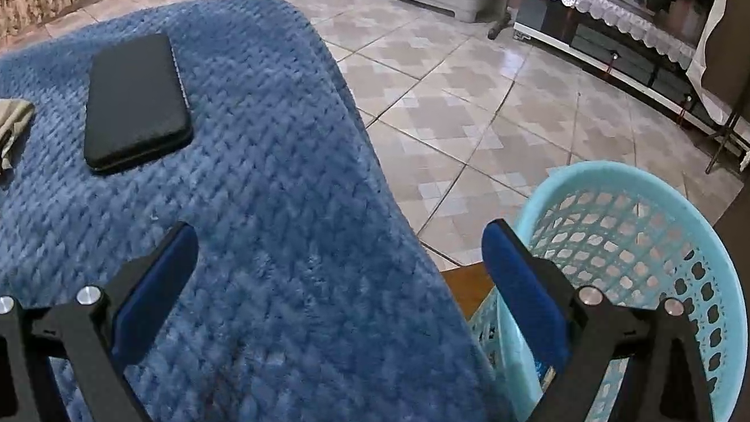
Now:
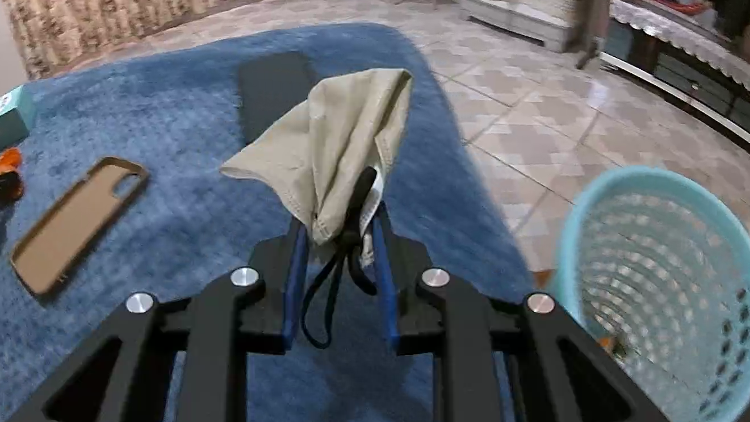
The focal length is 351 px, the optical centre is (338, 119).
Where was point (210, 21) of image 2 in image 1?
[108, 3]
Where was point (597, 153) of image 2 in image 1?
[514, 124]
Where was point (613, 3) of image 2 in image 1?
out of view
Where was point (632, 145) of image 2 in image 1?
[551, 115]
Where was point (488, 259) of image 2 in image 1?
[402, 313]
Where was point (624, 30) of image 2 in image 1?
[539, 1]
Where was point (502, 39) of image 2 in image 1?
[410, 10]
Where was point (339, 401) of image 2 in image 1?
out of view
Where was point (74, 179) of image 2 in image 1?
out of view
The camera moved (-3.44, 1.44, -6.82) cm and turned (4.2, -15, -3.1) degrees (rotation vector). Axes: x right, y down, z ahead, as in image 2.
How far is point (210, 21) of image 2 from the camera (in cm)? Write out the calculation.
In image 1: (108, 3)
Lens distortion: too large to triangulate
Depth by eye: about 231.7 cm
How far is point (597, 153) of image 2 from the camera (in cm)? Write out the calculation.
In image 1: (514, 124)
Lens distortion: too large to triangulate
Depth by eye: about 96.0 cm
